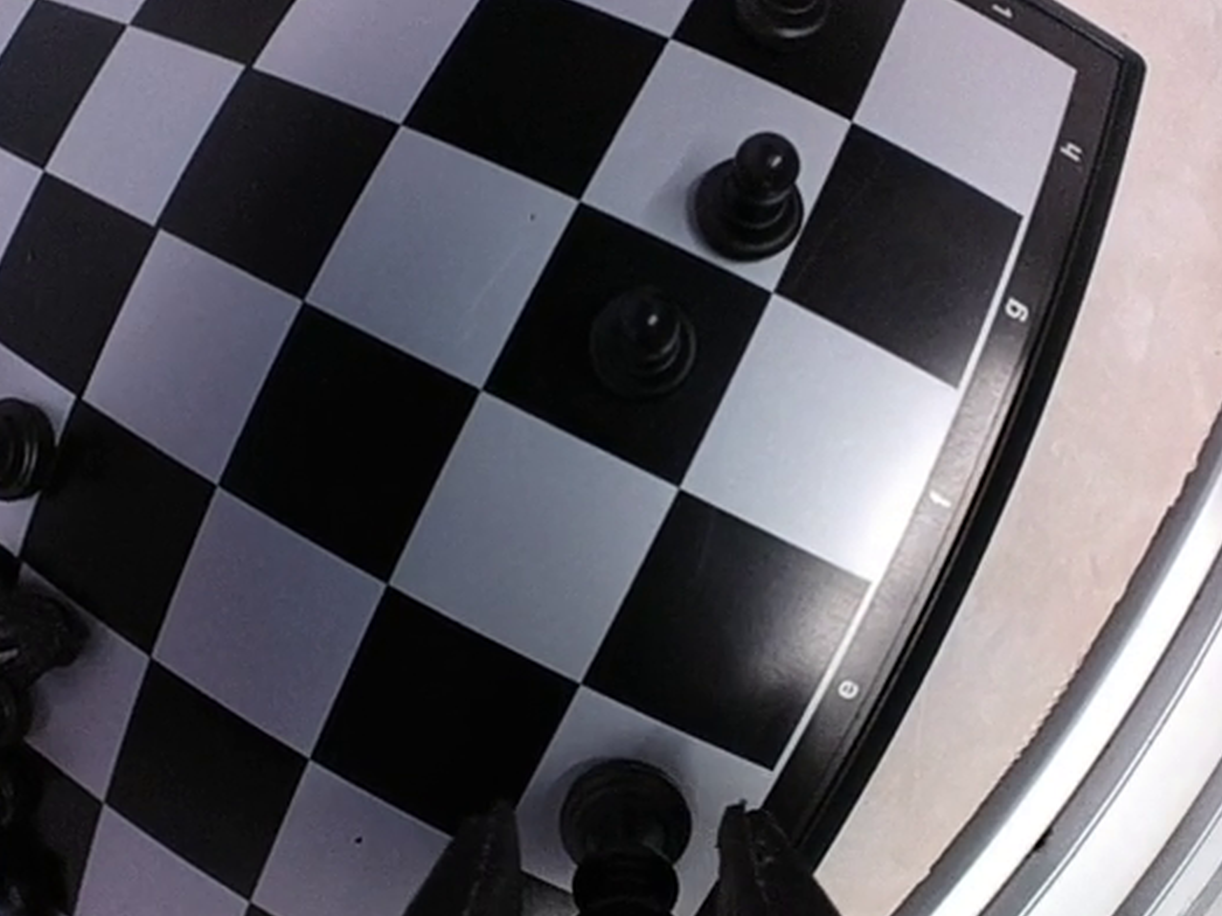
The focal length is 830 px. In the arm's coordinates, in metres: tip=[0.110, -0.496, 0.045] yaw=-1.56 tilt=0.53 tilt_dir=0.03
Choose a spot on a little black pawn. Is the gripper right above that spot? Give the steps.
Little black pawn: at (627, 905)
Going straight down, the gripper lands at: (617, 846)
Error right in the image ≈ 0.001 m
Error up in the image ≈ -0.004 m
Image right, in the arm's axes = (cos(yaw), sin(yaw)) = (cos(-1.56), sin(-1.56)) = (0.011, -1.000)
Image up, in the arm's axes = (-sin(yaw), cos(yaw)) = (1.000, 0.011)
Move = error right * image right + error up * image up = 0.001 * (0.011, -1.000) + (-0.004) * (1.000, 0.011) = (-0.004, -0.001) m
New position = tip + move = (0.110, -0.496) + (-0.004, -0.001) = (0.106, -0.497) m
Distance to move = sqrt((-0.004)^2 + (-0.001)^2) = 0.004 m
Lined up (within 0.02 m)? 0.004 < 0.02, so yes
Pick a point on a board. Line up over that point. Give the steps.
Board: at (360, 449)
Going straight down, the gripper lands at: (617, 846)
Error right in the image ≈ -0.037 m
Error up in the image ≈ 0.052 m
Image right, in the arm's axes = (cos(yaw), sin(yaw)) = (cos(-1.56), sin(-1.56)) = (0.011, -1.000)
Image up, in the arm's axes = (-sin(yaw), cos(yaw)) = (1.000, 0.011)
Move = error right * image right + error up * image up = -0.037 * (0.011, -1.000) + 0.052 * (1.000, 0.011) = (0.052, 0.038) m
New position = tip + move = (0.110, -0.496) + (0.052, 0.038) = (0.162, -0.458) m
Distance to move = sqrt(0.052^2 + 0.038^2) = 0.064 m
Lined up already (within 0.02 m)? 0.064 >= 0.02, so no
